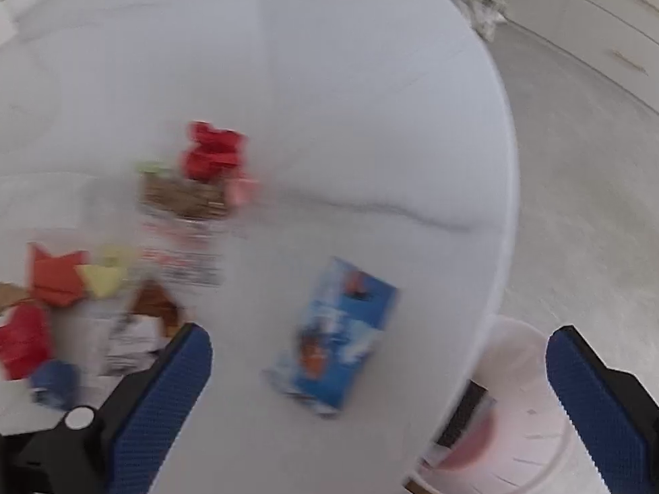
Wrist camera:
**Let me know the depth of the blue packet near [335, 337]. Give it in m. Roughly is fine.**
0.25 m

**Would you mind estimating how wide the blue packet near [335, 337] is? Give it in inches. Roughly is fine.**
2 in

